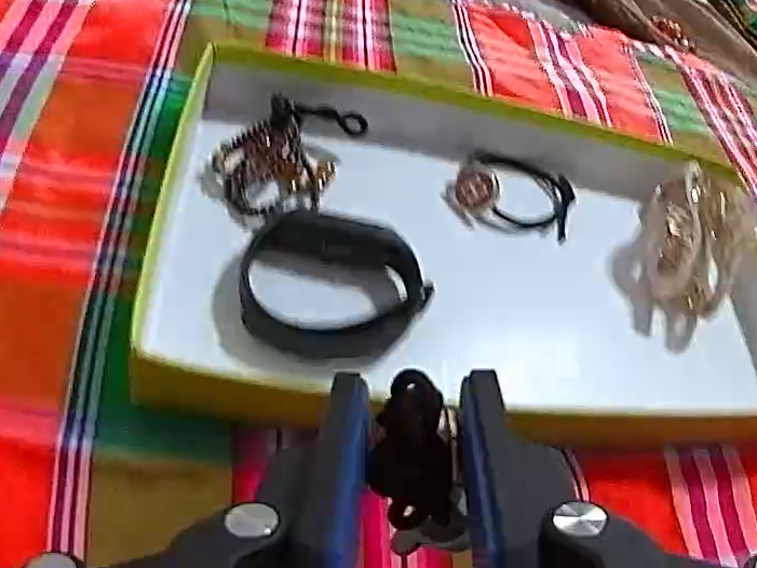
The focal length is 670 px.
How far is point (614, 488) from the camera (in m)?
0.216
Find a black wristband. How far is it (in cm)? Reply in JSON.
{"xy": [339, 241], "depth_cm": 23.6}
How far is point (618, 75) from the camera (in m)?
0.418
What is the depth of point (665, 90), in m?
0.432
